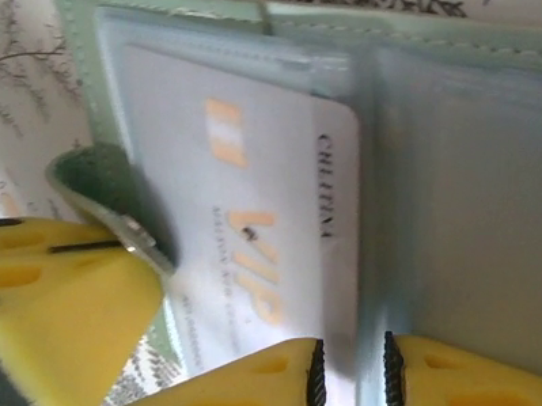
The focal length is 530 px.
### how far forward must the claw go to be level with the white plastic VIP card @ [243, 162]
1.2 centimetres

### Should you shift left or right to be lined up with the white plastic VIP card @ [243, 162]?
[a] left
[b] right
[a] left

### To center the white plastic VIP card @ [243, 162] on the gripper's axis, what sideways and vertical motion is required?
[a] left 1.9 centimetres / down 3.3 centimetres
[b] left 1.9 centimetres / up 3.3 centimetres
[b] left 1.9 centimetres / up 3.3 centimetres

